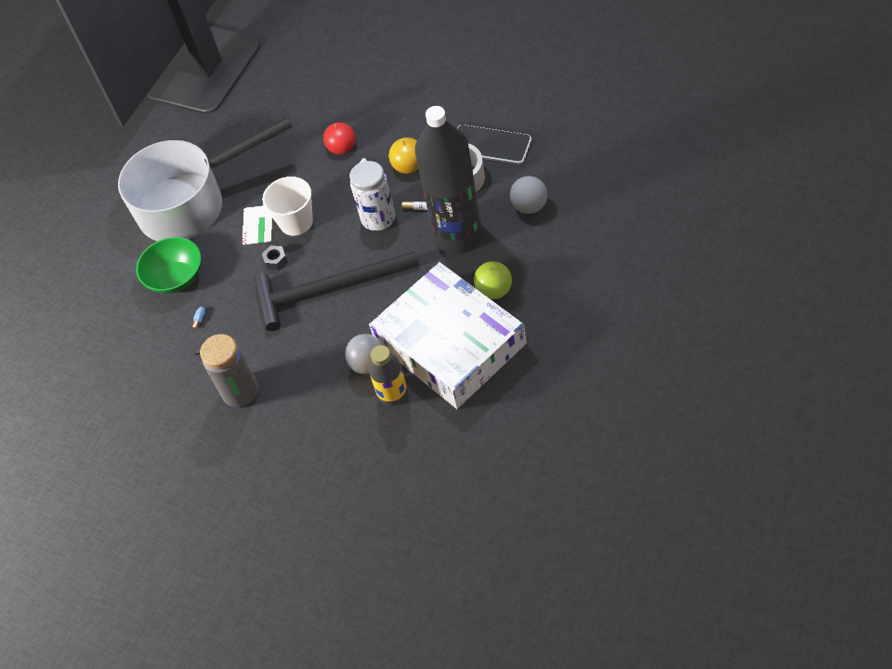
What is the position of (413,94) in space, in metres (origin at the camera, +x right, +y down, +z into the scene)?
(-0.065, -0.471, 2.326)

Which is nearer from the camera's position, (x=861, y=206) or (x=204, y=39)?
(x=861, y=206)

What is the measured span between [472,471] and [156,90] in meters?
1.095

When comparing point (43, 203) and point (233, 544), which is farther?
point (43, 203)

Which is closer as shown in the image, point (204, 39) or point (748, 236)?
point (748, 236)

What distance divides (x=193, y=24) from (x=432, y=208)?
67.7cm

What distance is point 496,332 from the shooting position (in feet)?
6.322

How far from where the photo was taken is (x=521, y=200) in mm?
2081

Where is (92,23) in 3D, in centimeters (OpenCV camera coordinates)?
(-61.8, -54.3, 207.4)

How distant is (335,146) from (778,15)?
0.903 m

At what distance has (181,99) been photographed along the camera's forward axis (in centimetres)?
238.4

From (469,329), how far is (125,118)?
81.2cm

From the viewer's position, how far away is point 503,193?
216.1 cm

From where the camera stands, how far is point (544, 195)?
82.18 inches

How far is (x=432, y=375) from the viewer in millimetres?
1901

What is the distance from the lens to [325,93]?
2358 mm

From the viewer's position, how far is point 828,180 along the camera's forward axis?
2.085 meters
